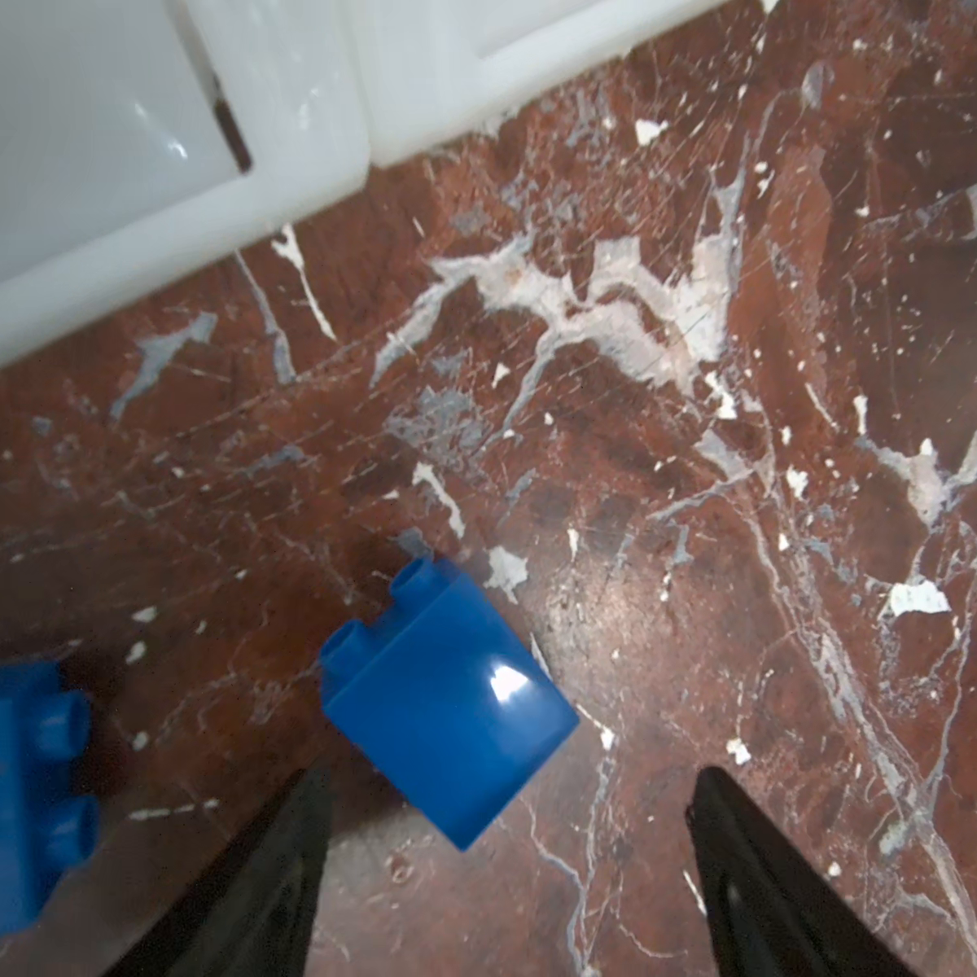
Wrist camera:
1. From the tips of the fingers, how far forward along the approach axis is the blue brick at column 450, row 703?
~1 cm.
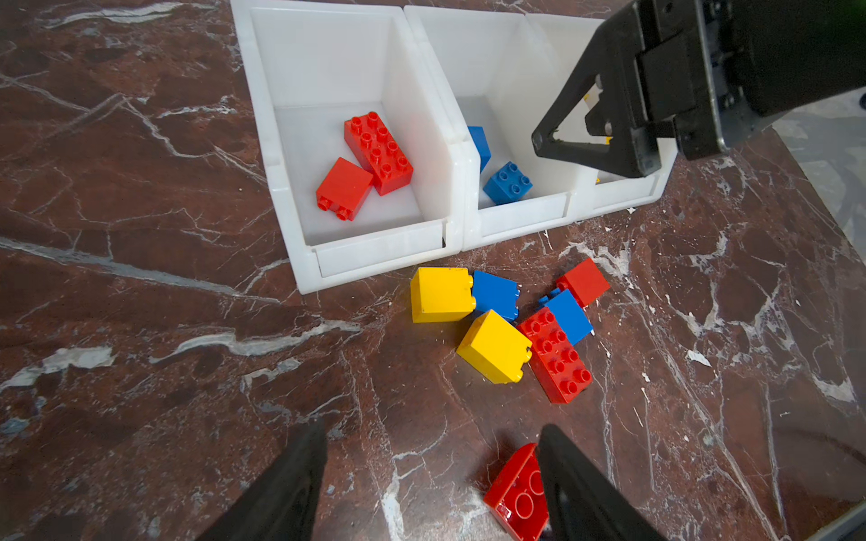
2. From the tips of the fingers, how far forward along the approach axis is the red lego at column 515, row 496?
~5 cm.
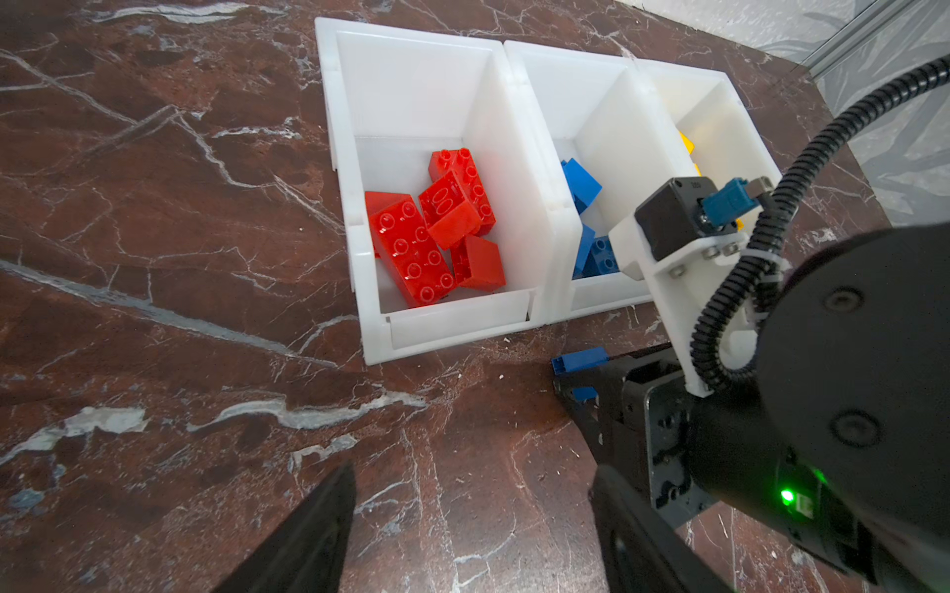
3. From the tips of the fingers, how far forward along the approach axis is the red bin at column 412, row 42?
~19 cm.
